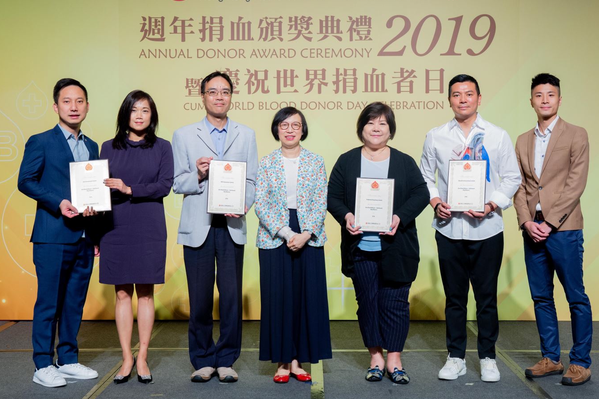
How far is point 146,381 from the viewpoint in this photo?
11.0ft

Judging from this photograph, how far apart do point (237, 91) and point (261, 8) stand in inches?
26.8

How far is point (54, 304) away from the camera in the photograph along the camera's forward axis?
10.9ft

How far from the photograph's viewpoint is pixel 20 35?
15.8ft

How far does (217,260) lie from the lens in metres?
3.40

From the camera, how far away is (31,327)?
4.78m

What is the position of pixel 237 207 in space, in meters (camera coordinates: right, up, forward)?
(-0.33, -0.04, 3.20)

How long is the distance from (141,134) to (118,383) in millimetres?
1351

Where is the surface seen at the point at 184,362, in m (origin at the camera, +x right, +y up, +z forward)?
(-0.70, -0.99, 3.76)

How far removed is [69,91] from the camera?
329 cm

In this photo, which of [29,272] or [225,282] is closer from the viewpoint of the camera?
[225,282]

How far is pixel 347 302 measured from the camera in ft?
16.3

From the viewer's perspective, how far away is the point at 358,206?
126 inches

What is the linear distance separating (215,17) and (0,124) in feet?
6.26

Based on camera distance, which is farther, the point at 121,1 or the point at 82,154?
the point at 121,1

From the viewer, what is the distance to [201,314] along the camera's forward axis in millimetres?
3380

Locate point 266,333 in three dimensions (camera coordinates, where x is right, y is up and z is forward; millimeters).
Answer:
(-174, -710, 3278)

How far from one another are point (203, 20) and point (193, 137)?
183 cm

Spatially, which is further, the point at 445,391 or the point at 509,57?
the point at 509,57

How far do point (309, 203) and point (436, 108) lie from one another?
6.69ft

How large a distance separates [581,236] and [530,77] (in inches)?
71.0
